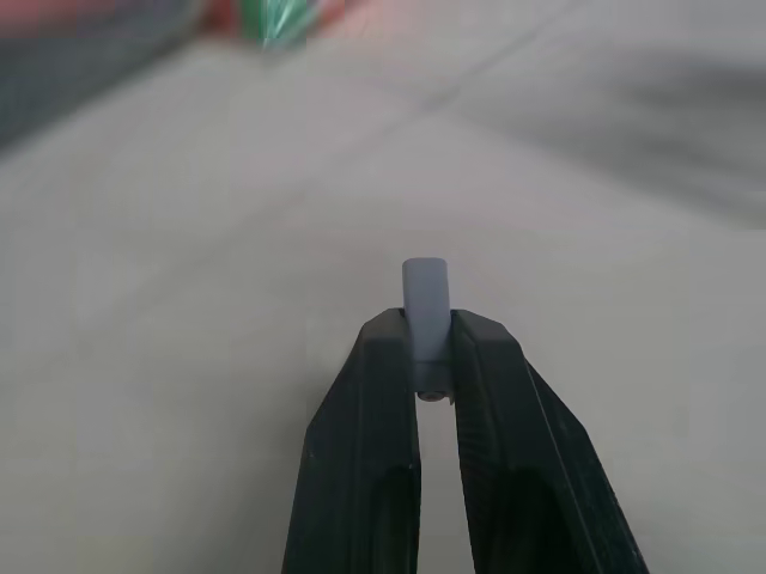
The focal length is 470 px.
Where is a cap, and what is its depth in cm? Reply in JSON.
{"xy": [426, 306], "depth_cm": 9.2}
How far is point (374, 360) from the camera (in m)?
0.074
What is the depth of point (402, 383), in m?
0.069
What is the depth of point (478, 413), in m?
0.070
